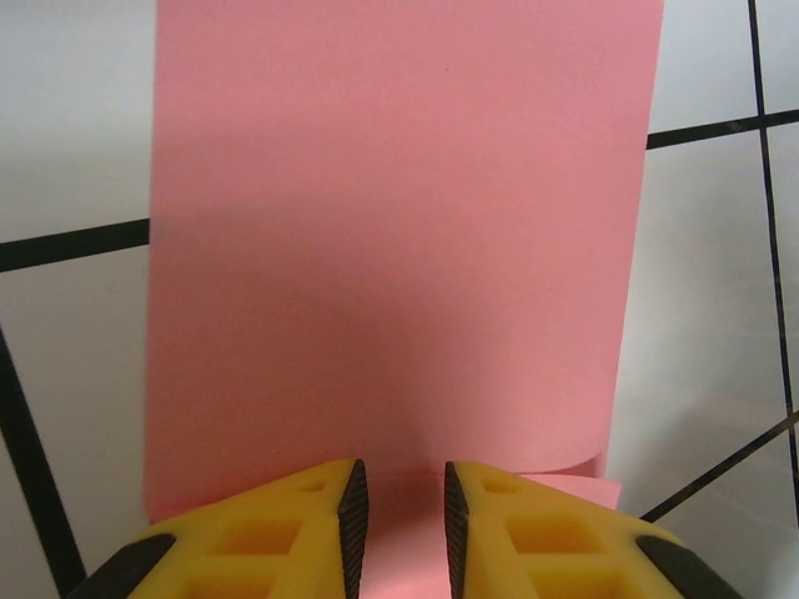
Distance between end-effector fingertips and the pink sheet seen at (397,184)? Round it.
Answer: 6 cm
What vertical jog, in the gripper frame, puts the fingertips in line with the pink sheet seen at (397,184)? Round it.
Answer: up: 5 cm
